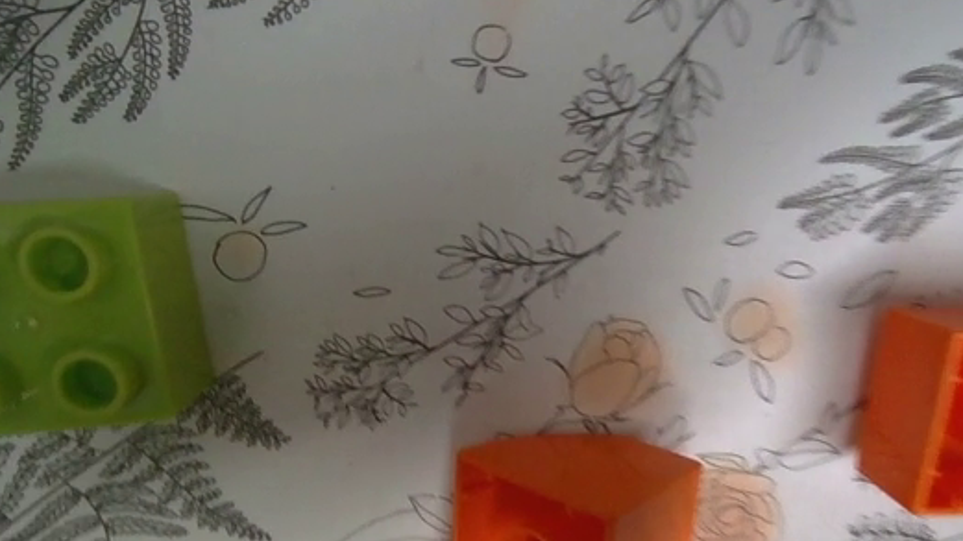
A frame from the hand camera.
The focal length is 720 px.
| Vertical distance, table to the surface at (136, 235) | 0.02 m |
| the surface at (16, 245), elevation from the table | 0.02 m |
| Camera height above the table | 0.12 m |
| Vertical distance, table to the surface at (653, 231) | 0.00 m |
